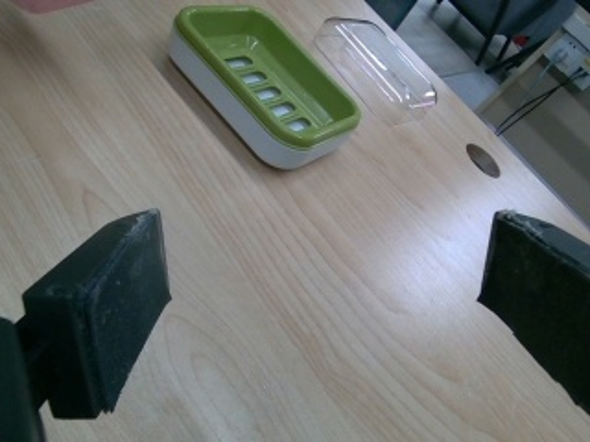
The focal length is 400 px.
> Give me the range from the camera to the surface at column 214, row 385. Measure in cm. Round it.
17 centimeters
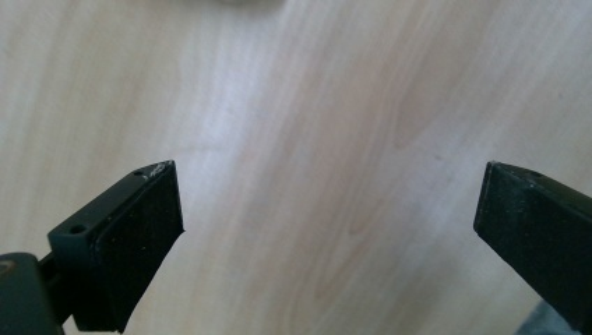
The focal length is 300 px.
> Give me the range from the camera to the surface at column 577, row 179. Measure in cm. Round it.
17 centimeters
